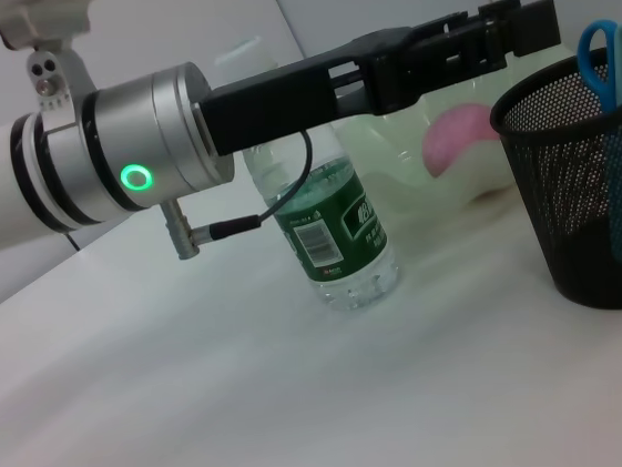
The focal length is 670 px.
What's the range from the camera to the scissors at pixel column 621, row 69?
It's about 31.6 cm away.
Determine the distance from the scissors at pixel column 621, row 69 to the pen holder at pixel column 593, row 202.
approx 6.6 cm
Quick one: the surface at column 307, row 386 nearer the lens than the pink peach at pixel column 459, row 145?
yes
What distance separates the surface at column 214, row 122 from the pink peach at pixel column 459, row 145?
Estimated: 22.8 cm.
